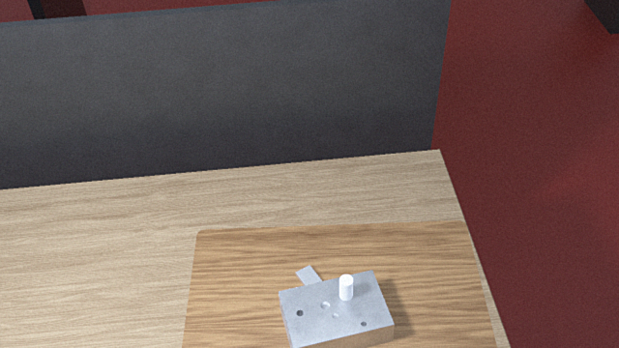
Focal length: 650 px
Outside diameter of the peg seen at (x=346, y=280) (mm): 23 millimeters
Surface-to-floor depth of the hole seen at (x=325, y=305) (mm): 8 millimeters
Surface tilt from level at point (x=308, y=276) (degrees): 1°
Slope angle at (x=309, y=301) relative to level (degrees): 0°
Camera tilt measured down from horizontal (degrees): 45°
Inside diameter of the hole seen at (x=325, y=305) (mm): 16 millimeters
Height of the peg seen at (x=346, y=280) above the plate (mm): 44 millimeters
